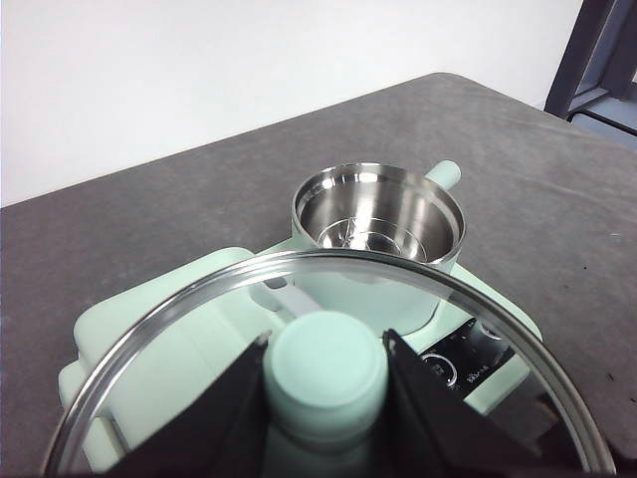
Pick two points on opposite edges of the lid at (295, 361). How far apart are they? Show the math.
Actual span ≈ 14.5 cm
Edge pixels: (95, 363), (556, 360)
Span in the image = √((556 - 95)² + (363 - 360)²) = 461 px
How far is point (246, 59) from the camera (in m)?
0.711
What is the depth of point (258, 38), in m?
0.705
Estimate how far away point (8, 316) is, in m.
0.468
